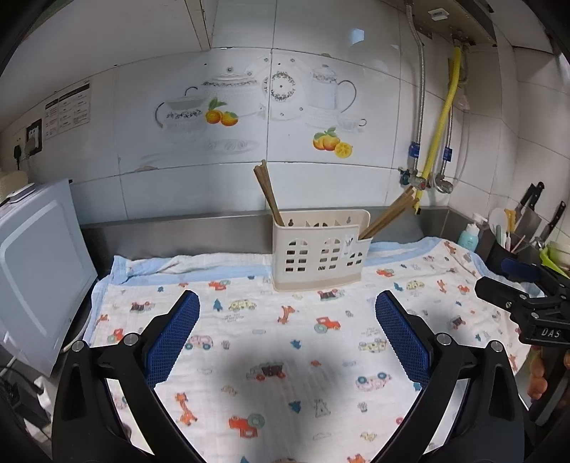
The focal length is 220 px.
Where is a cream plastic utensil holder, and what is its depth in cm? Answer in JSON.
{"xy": [319, 251], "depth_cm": 38.7}
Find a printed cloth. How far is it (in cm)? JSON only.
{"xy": [276, 376], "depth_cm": 25.5}
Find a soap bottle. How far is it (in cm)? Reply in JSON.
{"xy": [470, 235], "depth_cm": 49.4}
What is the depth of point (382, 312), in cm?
10.1
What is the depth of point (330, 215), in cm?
43.0
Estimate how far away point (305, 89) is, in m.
0.388
